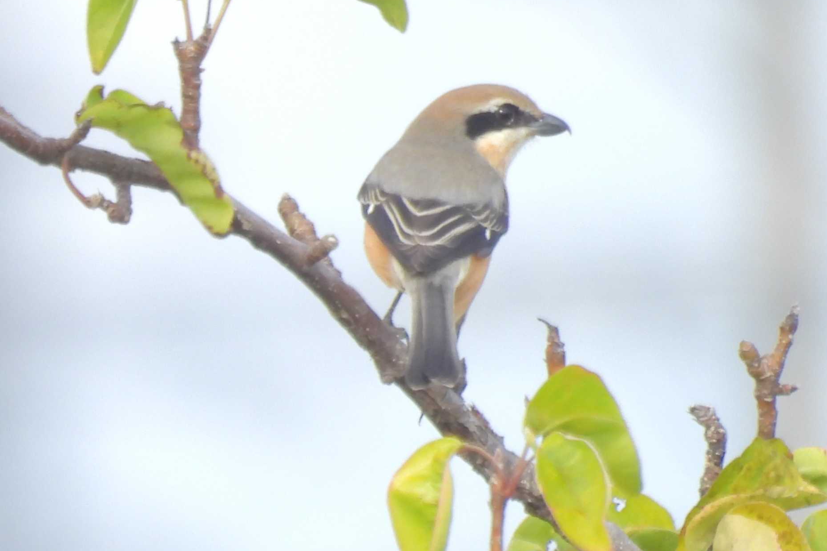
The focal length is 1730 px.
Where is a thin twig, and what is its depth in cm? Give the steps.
Location: (770, 373)
Edge pixels: (760, 436), (792, 306)
Size in pixels = √((792 − 760)² + (436 − 306)²) = 134 px
Physical size ≈ 5.9 cm
Depth = focal length × physical size ÷ size in pixels = 1730 × 5.9 ÷ 134 = 76.2 cm
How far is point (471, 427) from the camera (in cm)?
79.9
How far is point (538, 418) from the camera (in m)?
0.699
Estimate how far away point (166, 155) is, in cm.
71.3
